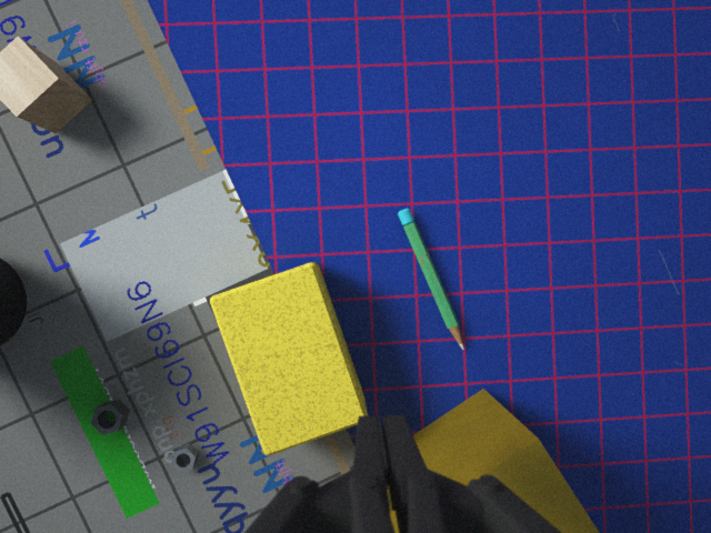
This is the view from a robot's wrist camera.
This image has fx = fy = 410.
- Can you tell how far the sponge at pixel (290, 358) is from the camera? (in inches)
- approximately 8.3 in
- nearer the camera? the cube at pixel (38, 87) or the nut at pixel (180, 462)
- the cube
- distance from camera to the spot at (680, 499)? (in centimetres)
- approximately 25.8 cm
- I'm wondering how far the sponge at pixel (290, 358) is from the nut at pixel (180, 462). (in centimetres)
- approximately 10.4 cm
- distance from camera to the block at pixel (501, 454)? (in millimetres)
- approximately 187 mm
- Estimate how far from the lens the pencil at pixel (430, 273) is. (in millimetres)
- approximately 242 mm
